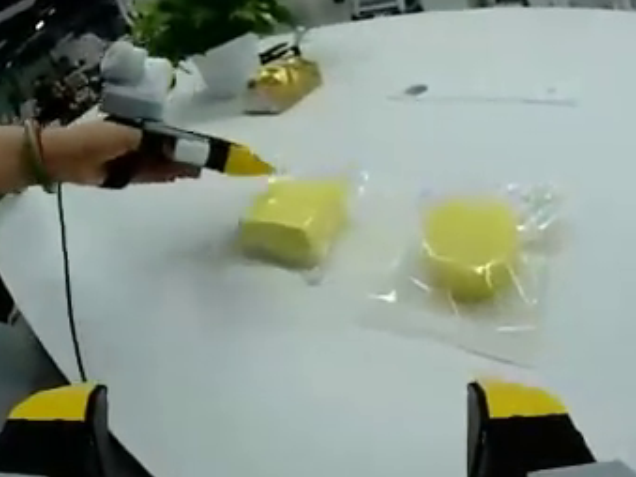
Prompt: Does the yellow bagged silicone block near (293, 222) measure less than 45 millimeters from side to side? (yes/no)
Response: No.

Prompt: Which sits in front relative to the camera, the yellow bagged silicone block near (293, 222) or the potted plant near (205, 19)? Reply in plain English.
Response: Depth-wise, of the yellow bagged silicone block near (293, 222) and the potted plant near (205, 19), the nearer is the yellow bagged silicone block.

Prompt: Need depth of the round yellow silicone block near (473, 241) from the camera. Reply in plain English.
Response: Relative to the camera, the round yellow silicone block near (473, 241) sits at a depth of 26.1 centimeters.

